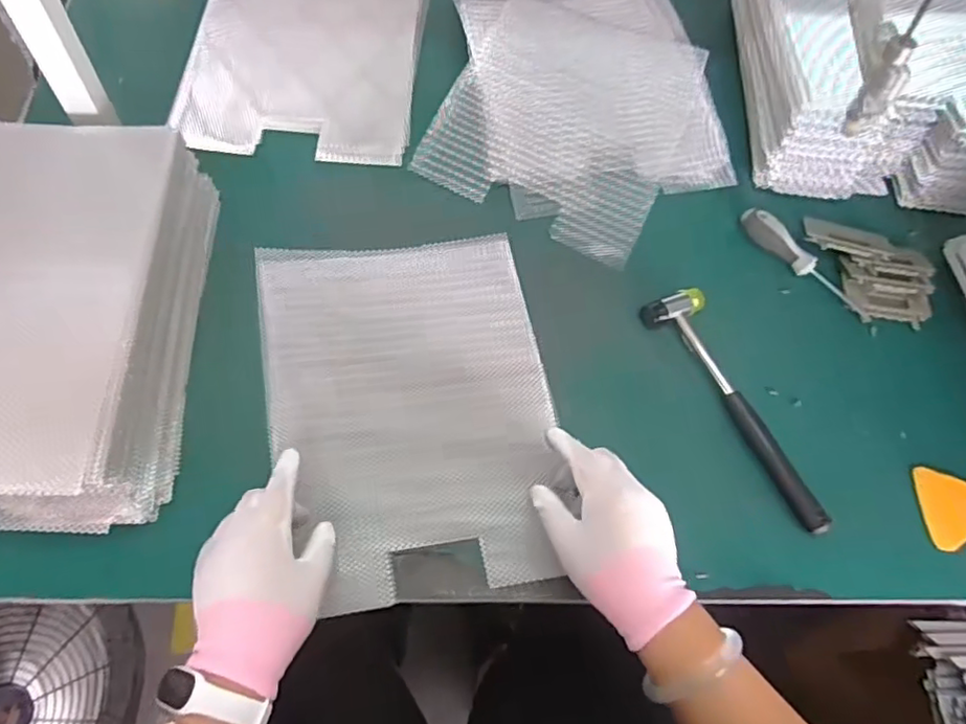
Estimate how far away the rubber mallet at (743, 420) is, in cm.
57.2
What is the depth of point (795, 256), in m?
0.637
